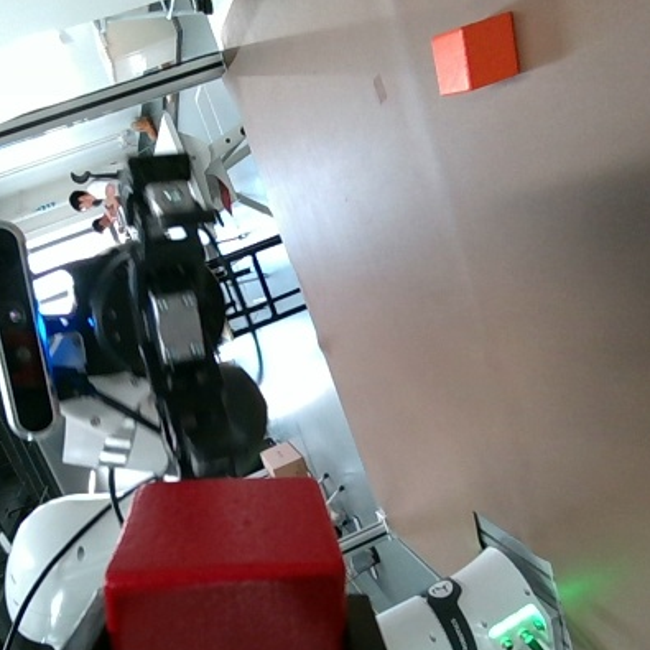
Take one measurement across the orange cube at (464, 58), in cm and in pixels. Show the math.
Real size ≈ 6.6 cm
Edges: (435, 67), (515, 43)
Size in pixels = √((515 − 435)² + (67 − 43)²) = 84 px
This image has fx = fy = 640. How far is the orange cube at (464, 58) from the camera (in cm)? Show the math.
Distance = focal length × real size / size in pixels = 640 × 6.6 / 84 = 50.3 cm
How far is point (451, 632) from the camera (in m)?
0.885
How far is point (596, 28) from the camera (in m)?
0.448
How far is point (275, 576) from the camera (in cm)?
12.9
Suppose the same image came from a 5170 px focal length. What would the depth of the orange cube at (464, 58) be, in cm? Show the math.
Distance = focal length × real size / size in pixels = 5170 × 6.6 / 84 = 406.2 cm
